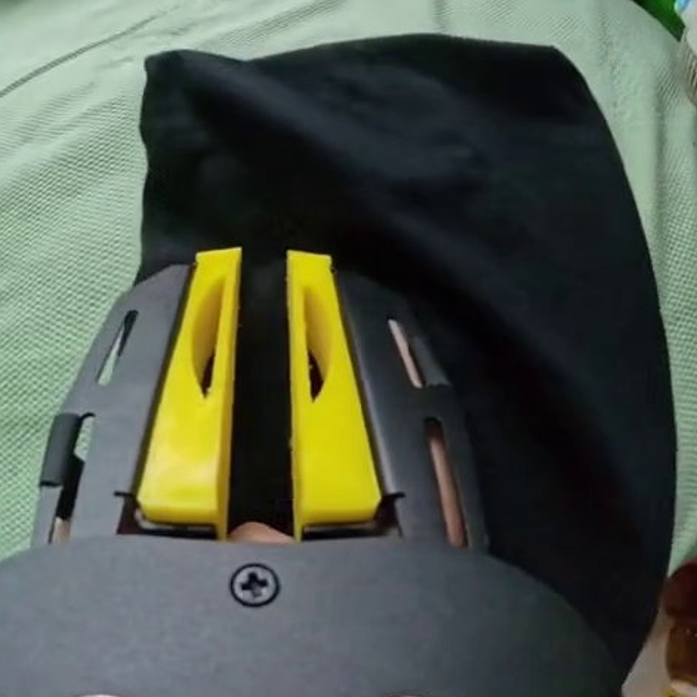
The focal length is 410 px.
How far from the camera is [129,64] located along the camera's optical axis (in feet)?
1.32

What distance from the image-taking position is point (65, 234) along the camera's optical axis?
0.34m

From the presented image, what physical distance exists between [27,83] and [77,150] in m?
0.23

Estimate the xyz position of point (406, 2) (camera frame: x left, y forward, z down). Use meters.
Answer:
(-0.106, 0.455, -0.480)

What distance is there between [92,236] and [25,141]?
0.21 m

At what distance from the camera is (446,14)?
450mm

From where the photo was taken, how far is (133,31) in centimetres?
43.7

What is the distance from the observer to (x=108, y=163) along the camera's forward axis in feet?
1.20

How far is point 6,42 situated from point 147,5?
29.9 centimetres

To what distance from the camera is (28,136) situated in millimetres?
365

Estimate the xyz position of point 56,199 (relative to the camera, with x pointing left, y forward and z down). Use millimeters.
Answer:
(315, 351, -154)

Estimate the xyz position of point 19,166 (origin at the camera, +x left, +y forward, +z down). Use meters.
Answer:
(0.387, 0.351, -0.204)

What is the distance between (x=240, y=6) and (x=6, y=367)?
0.57m

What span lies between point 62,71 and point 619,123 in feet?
2.51

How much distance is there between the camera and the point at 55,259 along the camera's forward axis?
33.3 cm

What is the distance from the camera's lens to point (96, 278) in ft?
1.08

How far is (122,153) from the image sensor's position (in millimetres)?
368

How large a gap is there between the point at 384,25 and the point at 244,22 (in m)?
0.19
